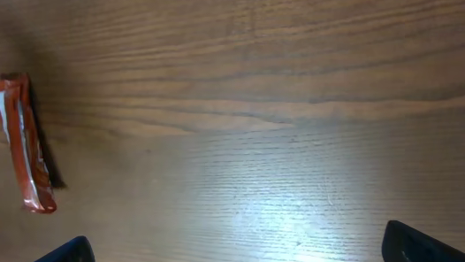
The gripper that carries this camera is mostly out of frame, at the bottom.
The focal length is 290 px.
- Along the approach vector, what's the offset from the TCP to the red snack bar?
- 0.254 m
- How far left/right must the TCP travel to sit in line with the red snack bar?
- Left: 0.254 m
